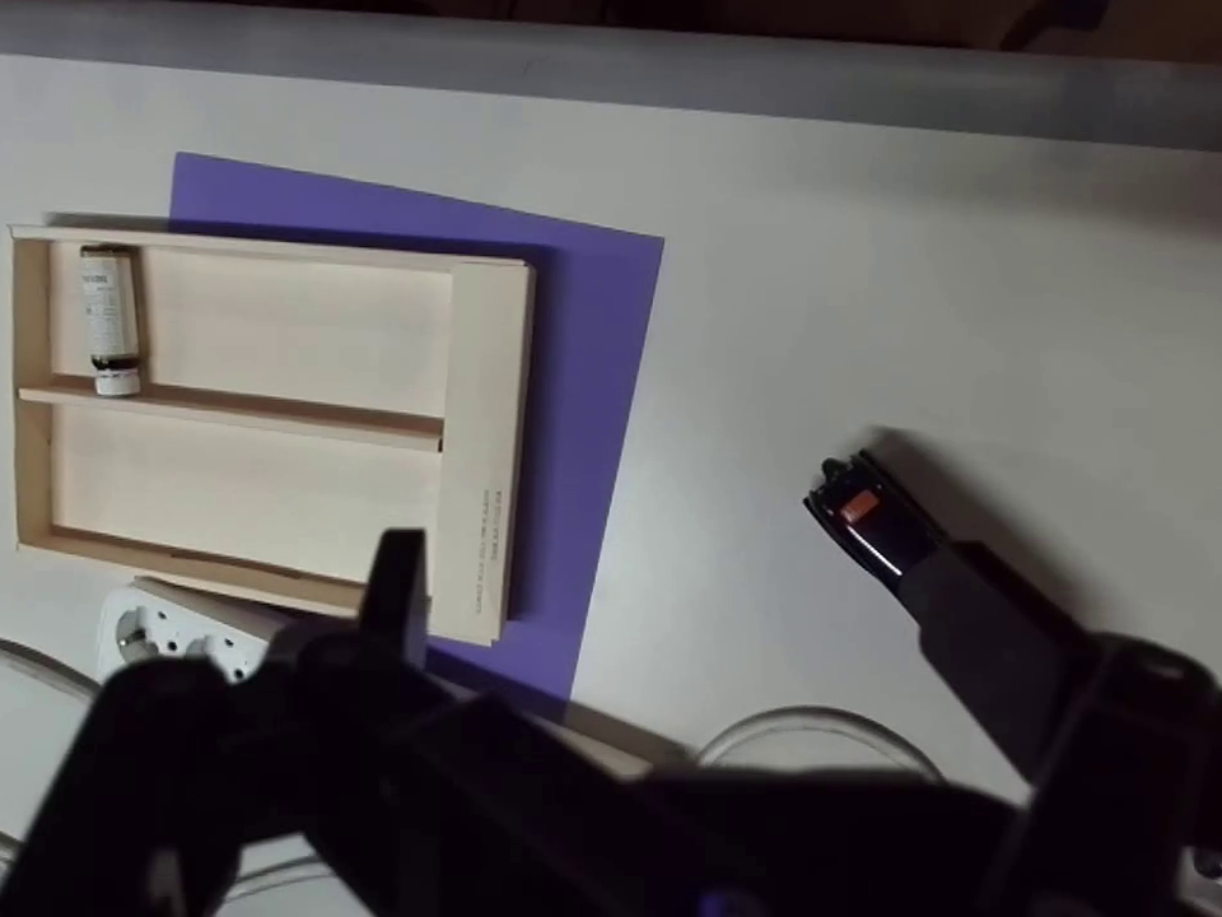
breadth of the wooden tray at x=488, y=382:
18.3 centimetres.
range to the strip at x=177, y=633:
51.0 centimetres.
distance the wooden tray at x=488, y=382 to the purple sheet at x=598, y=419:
5.8 centimetres.
